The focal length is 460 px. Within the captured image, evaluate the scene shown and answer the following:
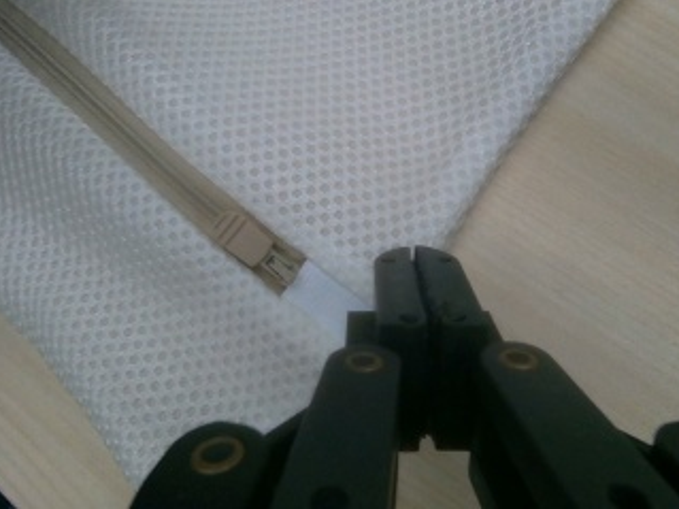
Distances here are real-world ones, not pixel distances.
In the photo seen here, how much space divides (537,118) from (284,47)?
8.1 cm

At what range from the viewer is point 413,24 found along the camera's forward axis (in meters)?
0.140

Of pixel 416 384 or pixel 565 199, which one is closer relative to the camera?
pixel 416 384

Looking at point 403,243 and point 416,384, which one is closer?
point 416,384

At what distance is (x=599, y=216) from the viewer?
0.124 meters

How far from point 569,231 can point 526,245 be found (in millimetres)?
12

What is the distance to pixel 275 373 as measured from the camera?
0.113 m

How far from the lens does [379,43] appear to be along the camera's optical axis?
0.142 metres

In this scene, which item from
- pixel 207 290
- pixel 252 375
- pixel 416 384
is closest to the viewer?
pixel 416 384

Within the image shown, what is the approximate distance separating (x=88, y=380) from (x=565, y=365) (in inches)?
5.29

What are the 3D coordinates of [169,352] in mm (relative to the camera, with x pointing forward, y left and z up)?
(123, 44, -25)

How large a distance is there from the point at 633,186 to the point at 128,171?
148 mm

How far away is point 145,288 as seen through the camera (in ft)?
0.460

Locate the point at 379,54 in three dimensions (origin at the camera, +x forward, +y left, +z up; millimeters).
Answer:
(142, -13, 62)

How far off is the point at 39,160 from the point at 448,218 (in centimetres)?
13.0

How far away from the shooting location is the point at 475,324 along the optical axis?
70 millimetres

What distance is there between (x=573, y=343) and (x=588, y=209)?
0.037 metres

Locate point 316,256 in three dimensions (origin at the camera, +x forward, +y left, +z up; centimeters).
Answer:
(13.2, 0.6, -0.1)

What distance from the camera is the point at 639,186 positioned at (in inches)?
4.83

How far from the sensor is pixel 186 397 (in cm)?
11.7

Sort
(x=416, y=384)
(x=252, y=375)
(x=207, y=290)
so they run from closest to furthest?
1. (x=416, y=384)
2. (x=252, y=375)
3. (x=207, y=290)

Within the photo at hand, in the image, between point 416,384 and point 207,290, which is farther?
point 207,290

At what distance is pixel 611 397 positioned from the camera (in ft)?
0.383
